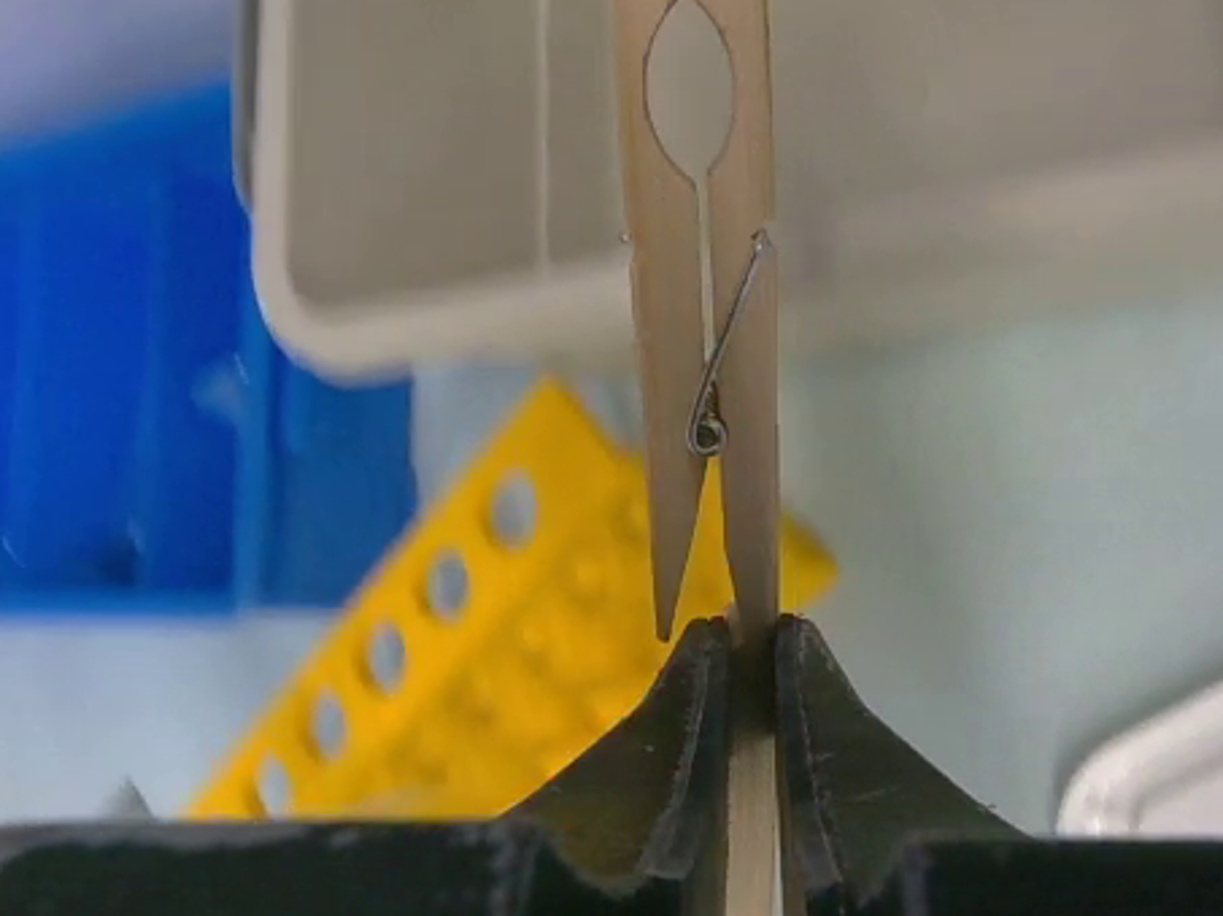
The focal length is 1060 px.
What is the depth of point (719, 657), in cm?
12.5
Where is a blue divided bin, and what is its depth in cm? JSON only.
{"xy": [112, 447], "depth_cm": 48.0}
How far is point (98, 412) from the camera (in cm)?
47.5
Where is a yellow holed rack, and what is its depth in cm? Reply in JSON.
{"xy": [495, 644], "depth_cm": 31.1}
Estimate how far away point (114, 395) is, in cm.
48.3
